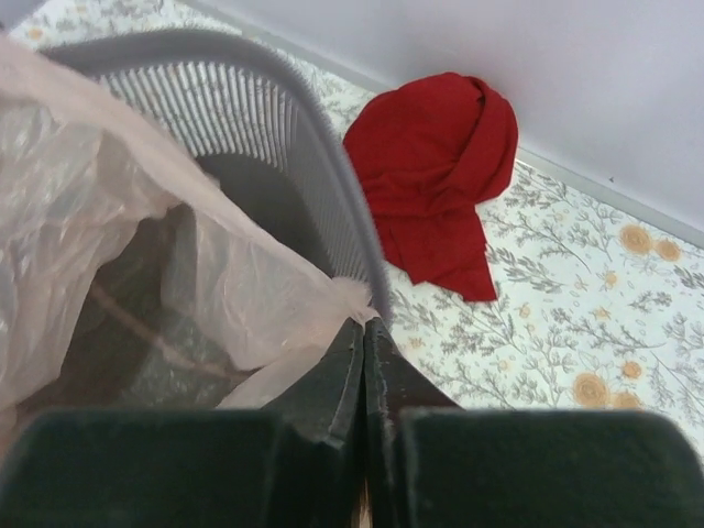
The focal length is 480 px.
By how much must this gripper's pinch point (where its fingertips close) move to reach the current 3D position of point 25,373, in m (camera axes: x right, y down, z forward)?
(-0.168, 0.035, 0.092)

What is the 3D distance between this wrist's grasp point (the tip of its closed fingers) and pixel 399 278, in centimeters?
38.8

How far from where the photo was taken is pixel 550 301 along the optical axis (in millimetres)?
530

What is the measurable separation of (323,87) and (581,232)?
0.377m

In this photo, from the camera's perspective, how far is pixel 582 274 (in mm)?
545

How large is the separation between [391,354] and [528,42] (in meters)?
0.490

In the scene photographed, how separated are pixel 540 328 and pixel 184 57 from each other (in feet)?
1.421

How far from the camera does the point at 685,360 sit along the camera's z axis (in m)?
0.508

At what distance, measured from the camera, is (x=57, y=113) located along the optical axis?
0.241 meters

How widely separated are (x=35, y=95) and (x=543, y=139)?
531 millimetres

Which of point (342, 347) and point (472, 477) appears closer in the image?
point (472, 477)

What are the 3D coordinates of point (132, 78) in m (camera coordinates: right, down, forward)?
(-0.126, -0.107, 0.277)

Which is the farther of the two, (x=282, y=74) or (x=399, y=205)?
(x=399, y=205)

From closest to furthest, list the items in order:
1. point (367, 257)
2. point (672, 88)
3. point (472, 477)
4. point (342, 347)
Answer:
point (472, 477), point (342, 347), point (367, 257), point (672, 88)

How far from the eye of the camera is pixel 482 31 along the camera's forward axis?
1.655 feet

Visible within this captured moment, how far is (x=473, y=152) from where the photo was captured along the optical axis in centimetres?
52.1

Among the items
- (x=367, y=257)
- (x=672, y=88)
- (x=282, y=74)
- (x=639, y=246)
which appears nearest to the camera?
(x=367, y=257)

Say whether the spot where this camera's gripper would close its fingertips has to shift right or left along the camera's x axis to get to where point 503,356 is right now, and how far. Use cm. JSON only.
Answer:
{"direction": "right", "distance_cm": 15.9}

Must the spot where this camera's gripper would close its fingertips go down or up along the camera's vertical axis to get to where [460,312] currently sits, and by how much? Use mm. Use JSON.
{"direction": "down", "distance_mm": 34}

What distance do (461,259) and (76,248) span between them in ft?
1.236

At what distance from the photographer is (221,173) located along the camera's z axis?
13.77 inches

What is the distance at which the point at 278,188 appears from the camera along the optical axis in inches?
13.61

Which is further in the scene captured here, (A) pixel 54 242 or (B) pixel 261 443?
(A) pixel 54 242

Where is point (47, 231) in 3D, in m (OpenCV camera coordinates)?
(-0.158, -0.017, 0.251)

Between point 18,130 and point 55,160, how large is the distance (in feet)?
0.067

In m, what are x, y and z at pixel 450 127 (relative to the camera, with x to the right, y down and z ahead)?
(0.109, -0.151, 0.522)

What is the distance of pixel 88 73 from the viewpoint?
0.267 metres
